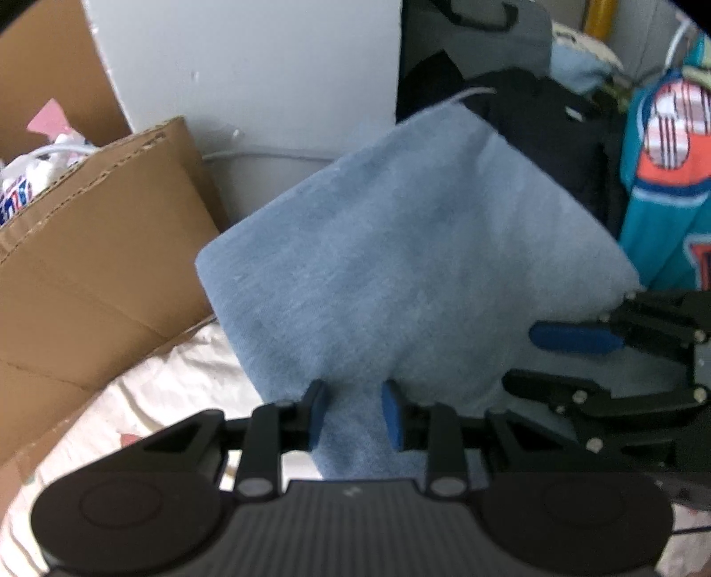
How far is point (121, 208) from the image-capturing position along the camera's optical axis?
0.151 m

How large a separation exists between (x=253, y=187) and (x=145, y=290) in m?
0.125

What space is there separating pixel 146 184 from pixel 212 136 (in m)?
0.075

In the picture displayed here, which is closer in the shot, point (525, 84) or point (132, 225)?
point (132, 225)

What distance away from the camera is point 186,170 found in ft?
0.586

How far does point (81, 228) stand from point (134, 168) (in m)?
0.049

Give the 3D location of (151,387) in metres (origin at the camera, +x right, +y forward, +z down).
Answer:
(-0.193, 0.264, 0.074)

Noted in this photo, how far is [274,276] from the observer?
15.8 cm

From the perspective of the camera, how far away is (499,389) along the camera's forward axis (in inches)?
6.19

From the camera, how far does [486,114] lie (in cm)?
33.9

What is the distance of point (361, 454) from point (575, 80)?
80.4cm

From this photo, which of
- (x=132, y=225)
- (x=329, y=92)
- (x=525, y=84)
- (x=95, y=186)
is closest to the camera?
(x=95, y=186)

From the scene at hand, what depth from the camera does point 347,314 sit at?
155 mm

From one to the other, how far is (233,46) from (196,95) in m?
0.042

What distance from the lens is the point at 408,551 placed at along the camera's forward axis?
4.1 centimetres

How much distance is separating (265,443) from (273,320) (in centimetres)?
8.0

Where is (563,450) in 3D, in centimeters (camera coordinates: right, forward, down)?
(5.0, 6.2, 3.4)

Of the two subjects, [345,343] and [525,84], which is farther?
[525,84]

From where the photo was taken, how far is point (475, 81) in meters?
0.394

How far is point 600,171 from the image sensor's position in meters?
0.255

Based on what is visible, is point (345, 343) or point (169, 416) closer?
point (345, 343)

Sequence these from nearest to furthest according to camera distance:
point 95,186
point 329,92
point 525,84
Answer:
point 95,186, point 329,92, point 525,84

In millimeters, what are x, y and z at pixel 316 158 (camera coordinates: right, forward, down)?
(-34, 274, -137)
